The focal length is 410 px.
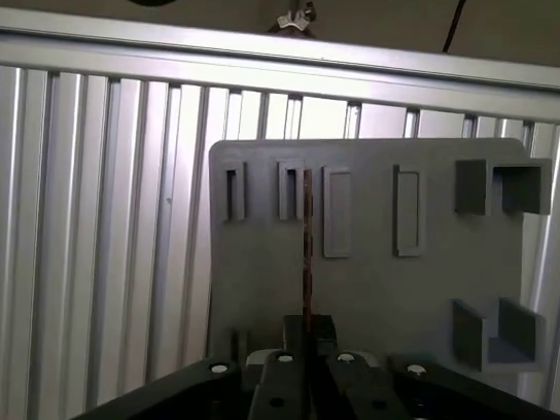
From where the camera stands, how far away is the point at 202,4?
3.367ft

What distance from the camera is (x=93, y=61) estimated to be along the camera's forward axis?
0.258 metres

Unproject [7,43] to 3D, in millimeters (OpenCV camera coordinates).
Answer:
(-176, -107, 255)

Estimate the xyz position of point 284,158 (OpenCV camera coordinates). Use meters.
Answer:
(0.003, -0.033, 0.257)

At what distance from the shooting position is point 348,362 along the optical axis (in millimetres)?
119

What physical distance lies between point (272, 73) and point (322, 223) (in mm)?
103

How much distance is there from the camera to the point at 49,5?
1.027 m

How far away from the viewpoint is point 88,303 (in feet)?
0.886

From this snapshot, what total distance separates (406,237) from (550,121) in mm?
128

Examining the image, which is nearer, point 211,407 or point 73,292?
point 211,407

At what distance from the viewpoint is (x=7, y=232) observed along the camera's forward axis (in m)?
0.264

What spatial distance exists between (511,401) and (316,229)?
0.556 feet

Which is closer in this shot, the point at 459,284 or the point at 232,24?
the point at 459,284

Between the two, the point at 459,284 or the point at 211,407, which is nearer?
the point at 211,407

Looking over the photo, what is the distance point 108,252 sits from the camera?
0.268 meters

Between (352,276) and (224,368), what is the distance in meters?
0.169

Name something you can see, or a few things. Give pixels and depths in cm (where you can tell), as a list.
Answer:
- memory stick [307,242]
- grey plate [386,292]: 27.0 cm

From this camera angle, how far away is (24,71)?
257mm
